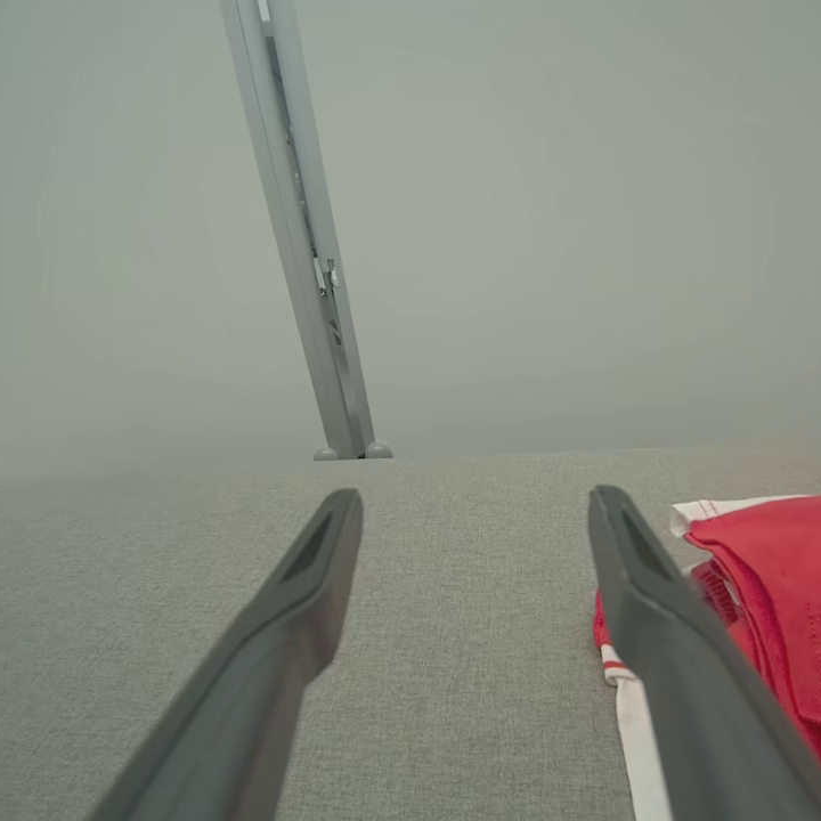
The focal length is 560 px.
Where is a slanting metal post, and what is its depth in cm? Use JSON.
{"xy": [268, 53], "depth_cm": 62.8}
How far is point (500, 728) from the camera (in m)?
0.252
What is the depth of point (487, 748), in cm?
24.4
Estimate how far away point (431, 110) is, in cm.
62.9
